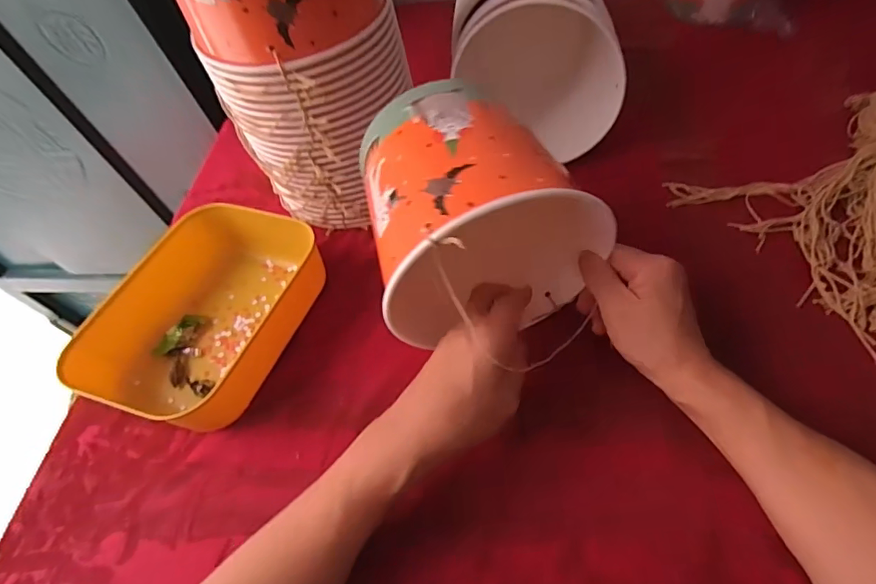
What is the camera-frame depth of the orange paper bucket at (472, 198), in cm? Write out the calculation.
Edge pixels: (433, 81), (433, 349)
Actual span across the line of sight ~ 19.9 cm
Span in pixels = 349 - 81 = 268 px
Focal length ~ 490 px
Depth = focal length * actual span / span in pixels = 490 * 19.9 / 268 = 36.4 cm
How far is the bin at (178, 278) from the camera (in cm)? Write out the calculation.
Edge pixels: (265, 212), (133, 415)
Actual span across the line of sight ~ 20.5 cm
Span in pixels = sqrt((265 - 133)**2 + (415 - 212)**2) = 242 px
Depth = focal length * actual span / span in pixels = 490 * 20.5 / 242 = 41.5 cm
